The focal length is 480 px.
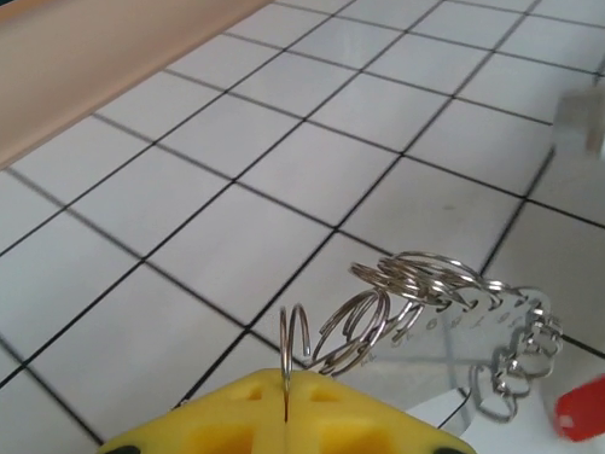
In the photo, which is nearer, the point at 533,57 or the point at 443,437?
the point at 443,437

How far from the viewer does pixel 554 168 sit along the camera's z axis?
1.237ft

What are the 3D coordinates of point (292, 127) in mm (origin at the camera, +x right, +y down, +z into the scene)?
(-9, -91, 438)

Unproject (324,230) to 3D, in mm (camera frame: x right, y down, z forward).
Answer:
(15, 2, 350)

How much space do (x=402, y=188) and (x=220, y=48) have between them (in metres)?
0.31

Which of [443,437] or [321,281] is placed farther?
[321,281]

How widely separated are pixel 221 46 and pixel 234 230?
302 mm

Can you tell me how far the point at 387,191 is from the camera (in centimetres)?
37.3

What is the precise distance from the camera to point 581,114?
184 mm

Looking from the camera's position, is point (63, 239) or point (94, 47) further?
point (94, 47)

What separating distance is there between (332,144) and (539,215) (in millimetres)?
171

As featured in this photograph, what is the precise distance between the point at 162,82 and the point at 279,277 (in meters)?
0.30

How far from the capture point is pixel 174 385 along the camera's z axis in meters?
0.28

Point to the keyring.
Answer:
(428, 297)

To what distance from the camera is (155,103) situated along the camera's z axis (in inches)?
19.08

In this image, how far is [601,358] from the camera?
0.27 meters

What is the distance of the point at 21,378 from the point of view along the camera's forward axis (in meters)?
0.28

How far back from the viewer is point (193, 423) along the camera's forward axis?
0.235ft
